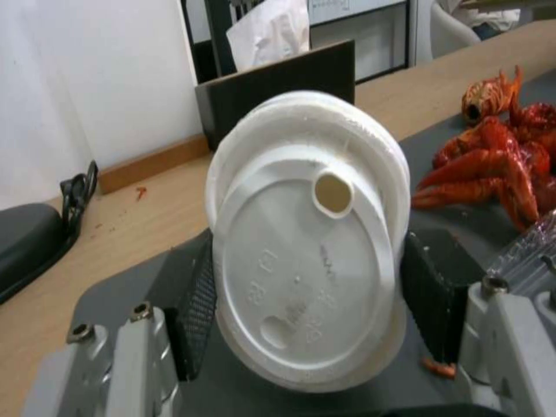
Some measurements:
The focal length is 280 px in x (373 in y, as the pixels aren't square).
How far does point (x=57, y=189) lie from the point of view of this shot? [millimetres]
=> 396 mm
Point (x=346, y=267) vs point (x=48, y=233), which is nearer the lens?
=> point (x=346, y=267)
Estimate the distance that separates point (x=33, y=121) and point (x=346, y=267). [millimetres]
=> 448 mm
Tell me if point (x=163, y=30) is nearer to the camera than 700 mm.
=> yes
How far does the camera sit from point (x=33, y=121)? [millimetres]
=> 365 mm
What's the depth to point (x=542, y=204)? [millimetres]
=> 155 mm
